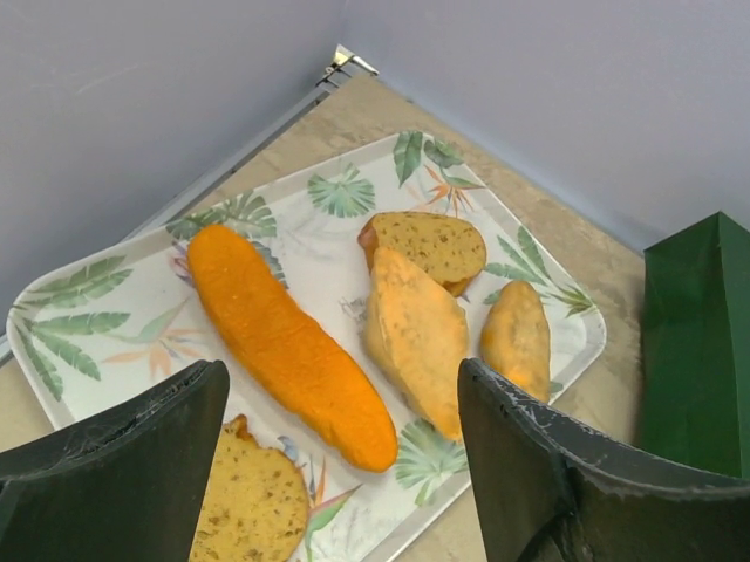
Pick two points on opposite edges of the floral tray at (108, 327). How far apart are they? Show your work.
True span ≈ 31.1 cm
Opposite edges: (190, 216), (449, 502)
Span in pixels = √((449 - 190)² + (502 - 216)²) = 386 px
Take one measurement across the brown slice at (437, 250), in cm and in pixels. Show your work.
True span ≈ 11.8 cm
Opposite edges: (363, 228), (484, 265)
Span in pixels = √((484 - 363)² + (265 - 228)²) = 127 px
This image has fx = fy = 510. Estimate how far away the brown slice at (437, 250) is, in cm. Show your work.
Distance = focal length × true span / span in pixels = 510 × 11.8 / 127 = 47.4 cm
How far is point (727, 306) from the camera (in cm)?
40.8
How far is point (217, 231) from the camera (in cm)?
39.3
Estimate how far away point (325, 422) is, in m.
0.345
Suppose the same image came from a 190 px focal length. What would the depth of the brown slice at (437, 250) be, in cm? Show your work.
Distance = focal length × true span / span in pixels = 190 × 11.8 / 127 = 17.7 cm
